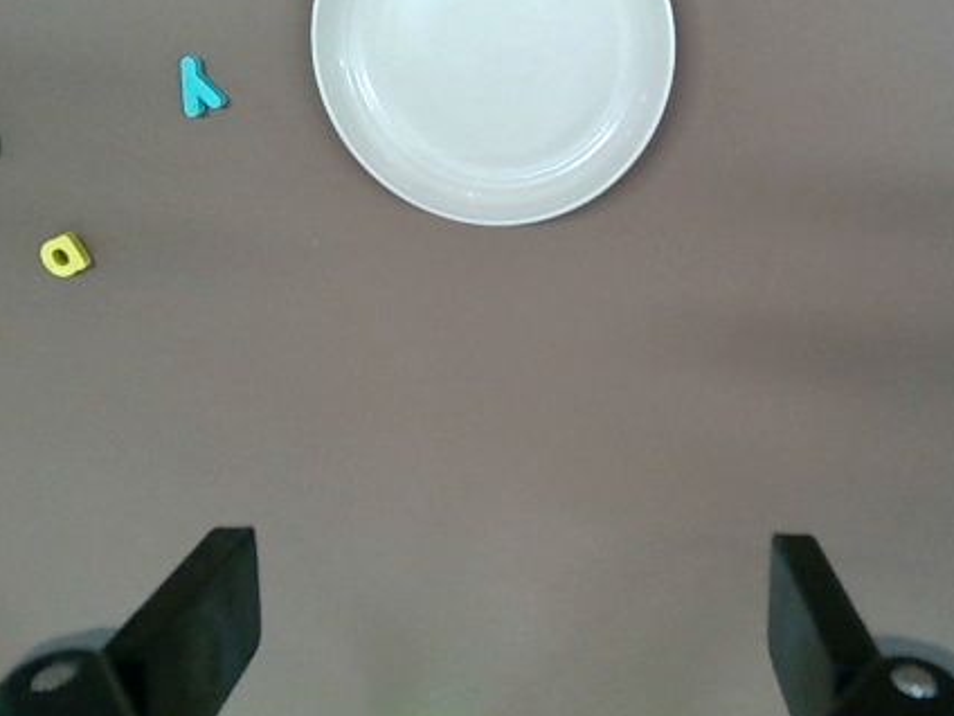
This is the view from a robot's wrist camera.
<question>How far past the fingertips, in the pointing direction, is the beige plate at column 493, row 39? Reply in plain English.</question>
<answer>34.7cm or so.</answer>
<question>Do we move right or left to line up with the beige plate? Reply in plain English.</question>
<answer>My answer: left.</answer>
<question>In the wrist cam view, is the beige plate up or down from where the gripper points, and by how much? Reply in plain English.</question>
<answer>About 13.1cm up.</answer>
